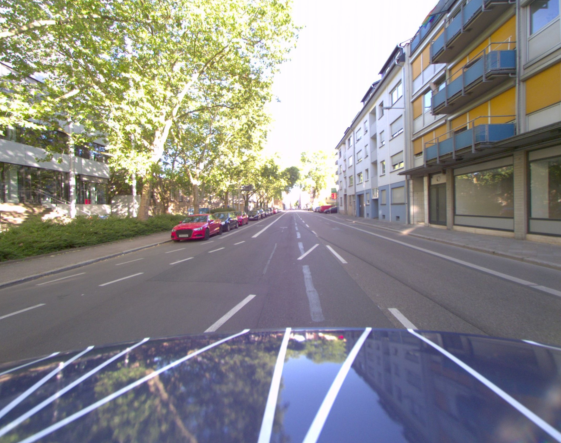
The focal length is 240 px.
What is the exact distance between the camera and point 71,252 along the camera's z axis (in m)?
9.87

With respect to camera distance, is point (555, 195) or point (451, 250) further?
point (555, 195)

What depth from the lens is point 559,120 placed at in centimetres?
724

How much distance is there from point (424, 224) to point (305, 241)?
31.3 ft

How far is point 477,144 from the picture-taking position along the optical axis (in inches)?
344

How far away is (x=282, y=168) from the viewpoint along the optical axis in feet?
163

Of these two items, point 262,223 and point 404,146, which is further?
point 262,223

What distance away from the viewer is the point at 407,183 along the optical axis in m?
16.7

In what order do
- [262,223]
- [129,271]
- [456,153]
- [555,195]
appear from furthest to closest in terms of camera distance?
[262,223] → [555,195] → [456,153] → [129,271]

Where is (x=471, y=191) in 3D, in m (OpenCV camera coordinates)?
(10.34, -1.64, 12.29)

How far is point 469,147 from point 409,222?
870 cm

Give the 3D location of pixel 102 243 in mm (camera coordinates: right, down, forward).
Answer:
(-8066, 959, 11164)

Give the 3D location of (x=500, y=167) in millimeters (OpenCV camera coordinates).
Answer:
(9261, -2260, 9453)

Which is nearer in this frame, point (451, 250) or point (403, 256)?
point (403, 256)

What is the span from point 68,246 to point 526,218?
57.3ft

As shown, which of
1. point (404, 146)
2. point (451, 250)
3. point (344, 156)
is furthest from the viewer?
point (344, 156)

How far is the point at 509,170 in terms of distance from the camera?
9.37 meters

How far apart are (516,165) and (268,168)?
26293 mm

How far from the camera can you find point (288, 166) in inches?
2160

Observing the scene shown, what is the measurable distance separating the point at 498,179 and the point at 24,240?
2118 cm

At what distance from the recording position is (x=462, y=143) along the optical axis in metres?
9.57

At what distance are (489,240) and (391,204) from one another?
10.9 metres

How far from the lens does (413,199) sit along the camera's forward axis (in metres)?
16.5
